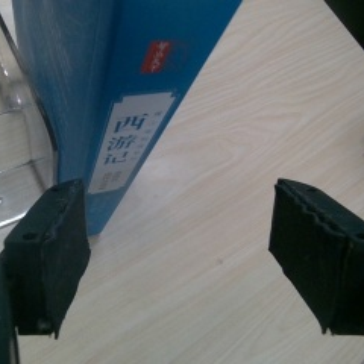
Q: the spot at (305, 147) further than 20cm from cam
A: Yes
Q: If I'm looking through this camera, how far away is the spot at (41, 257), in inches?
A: 2.6in
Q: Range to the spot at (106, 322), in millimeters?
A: 258mm
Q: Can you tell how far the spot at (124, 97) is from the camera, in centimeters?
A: 9.6cm
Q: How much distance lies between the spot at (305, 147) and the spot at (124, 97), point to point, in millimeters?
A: 354mm
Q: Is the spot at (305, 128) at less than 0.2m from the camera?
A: No
